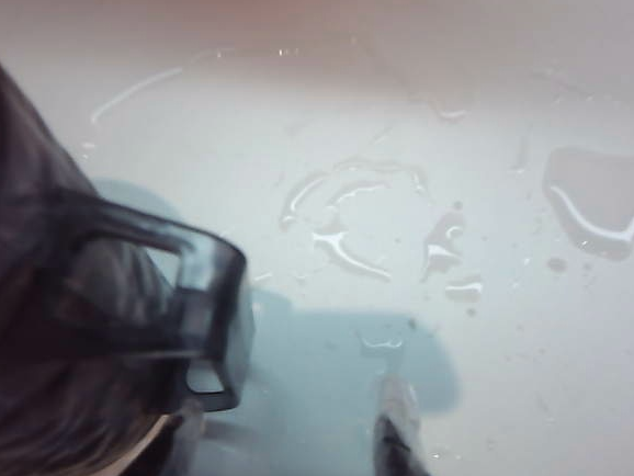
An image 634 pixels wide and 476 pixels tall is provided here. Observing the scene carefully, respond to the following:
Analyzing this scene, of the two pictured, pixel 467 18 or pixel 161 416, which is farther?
pixel 467 18

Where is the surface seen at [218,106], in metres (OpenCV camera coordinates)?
(-0.037, -0.050, 0.191)

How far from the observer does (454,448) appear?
141 mm

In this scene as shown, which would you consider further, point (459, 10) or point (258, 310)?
point (459, 10)

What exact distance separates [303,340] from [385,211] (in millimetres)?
52

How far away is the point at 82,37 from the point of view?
0.678 feet

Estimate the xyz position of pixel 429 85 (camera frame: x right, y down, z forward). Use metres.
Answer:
(0.044, -0.059, 0.192)

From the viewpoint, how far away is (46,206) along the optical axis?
0.07 meters

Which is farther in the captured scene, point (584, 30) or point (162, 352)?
point (584, 30)

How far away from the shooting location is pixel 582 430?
0.14 metres

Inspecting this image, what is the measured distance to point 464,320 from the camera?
0.510 feet

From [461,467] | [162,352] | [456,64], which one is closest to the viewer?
[162,352]

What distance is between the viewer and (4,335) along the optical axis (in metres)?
0.07

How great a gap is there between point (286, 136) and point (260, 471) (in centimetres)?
11.2

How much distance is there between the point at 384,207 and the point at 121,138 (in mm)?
100

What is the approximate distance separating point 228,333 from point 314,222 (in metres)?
0.10

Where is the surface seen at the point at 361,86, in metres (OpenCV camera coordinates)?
(0.017, -0.059, 0.193)

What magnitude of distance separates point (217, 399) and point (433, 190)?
0.10m

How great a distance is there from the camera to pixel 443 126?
0.604ft

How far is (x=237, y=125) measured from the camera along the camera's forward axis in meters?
0.19

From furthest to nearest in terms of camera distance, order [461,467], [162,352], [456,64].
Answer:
[456,64], [461,467], [162,352]

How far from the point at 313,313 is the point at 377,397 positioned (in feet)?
0.10

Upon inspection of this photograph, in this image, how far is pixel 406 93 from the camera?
7.50 inches
